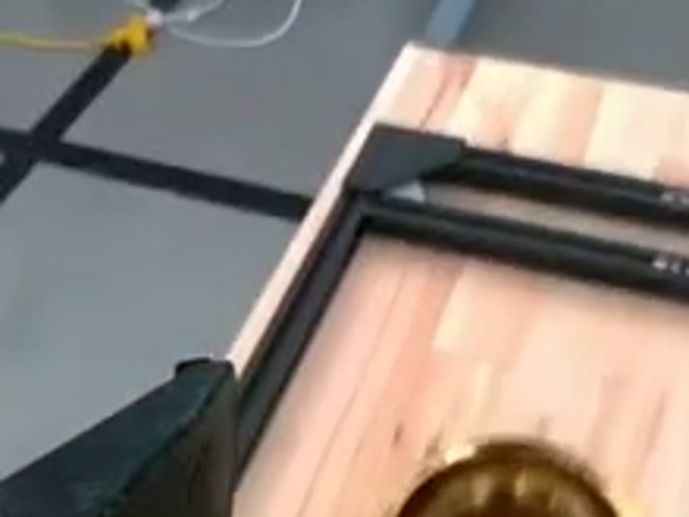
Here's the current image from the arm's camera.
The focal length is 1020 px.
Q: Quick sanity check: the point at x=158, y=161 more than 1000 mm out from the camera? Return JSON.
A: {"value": true}
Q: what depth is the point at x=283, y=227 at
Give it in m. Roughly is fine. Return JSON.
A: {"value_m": 1.81}
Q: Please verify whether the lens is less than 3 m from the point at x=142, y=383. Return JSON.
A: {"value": true}
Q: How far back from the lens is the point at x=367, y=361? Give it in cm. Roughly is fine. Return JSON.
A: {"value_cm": 55}
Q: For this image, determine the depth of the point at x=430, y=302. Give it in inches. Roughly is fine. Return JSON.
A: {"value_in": 22}
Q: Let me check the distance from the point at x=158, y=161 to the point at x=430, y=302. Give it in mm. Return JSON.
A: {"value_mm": 1471}
